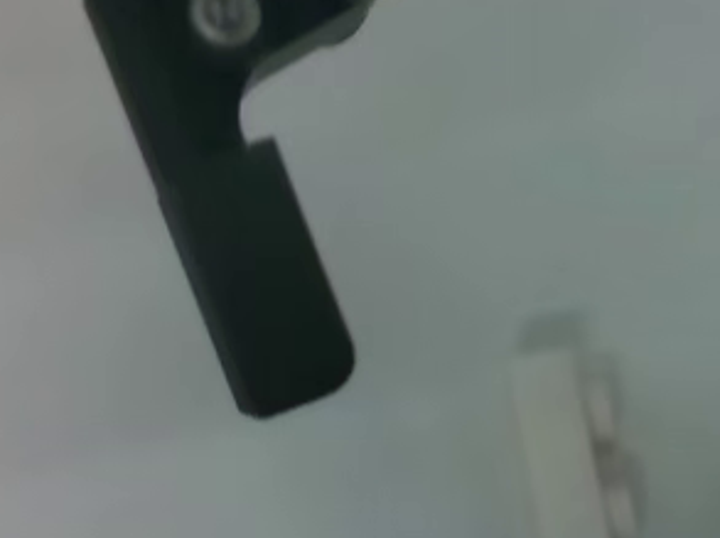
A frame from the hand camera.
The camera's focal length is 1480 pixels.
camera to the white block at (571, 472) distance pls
20.4 cm
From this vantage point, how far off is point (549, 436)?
20.6 cm
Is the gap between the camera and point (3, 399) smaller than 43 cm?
yes
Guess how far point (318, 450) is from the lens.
21.7 cm
